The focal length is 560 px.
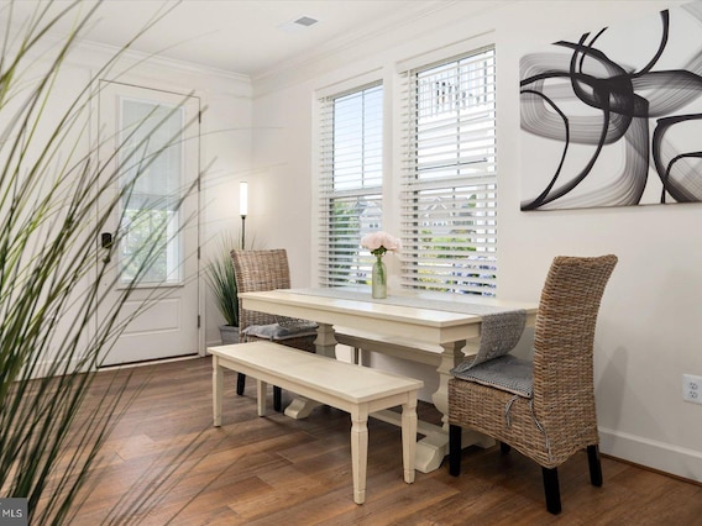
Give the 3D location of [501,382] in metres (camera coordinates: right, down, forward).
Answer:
(0.64, 0.51, 2.39)

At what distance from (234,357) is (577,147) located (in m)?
2.17

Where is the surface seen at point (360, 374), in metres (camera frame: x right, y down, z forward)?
(0.04, 0.54, 2.69)

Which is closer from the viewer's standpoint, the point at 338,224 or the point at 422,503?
the point at 422,503

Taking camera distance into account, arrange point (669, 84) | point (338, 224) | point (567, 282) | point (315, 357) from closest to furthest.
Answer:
point (567, 282) → point (669, 84) → point (315, 357) → point (338, 224)

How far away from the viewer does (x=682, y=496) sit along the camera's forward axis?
241cm

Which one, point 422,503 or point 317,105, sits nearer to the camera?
point 422,503

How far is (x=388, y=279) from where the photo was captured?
4.08 meters

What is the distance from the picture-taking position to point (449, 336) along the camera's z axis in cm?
243

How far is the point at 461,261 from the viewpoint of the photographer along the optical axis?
363 centimetres

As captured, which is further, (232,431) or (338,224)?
(338,224)

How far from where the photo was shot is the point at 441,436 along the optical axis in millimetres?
2783

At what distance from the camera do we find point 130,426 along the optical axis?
10.5 feet

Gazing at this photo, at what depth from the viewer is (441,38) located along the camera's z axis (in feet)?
12.2

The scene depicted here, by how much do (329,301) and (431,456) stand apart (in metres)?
0.99

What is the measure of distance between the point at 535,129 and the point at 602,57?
0.48 metres

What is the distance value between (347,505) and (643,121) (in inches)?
87.9

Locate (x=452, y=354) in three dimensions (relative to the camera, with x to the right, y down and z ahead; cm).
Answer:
(50, 45, 274)

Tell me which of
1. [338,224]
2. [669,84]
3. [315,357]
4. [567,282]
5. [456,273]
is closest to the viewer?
[567,282]

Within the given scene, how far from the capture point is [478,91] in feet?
11.7

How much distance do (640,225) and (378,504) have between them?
180 centimetres

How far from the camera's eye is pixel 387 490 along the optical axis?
2.42 meters

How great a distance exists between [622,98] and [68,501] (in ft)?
9.77
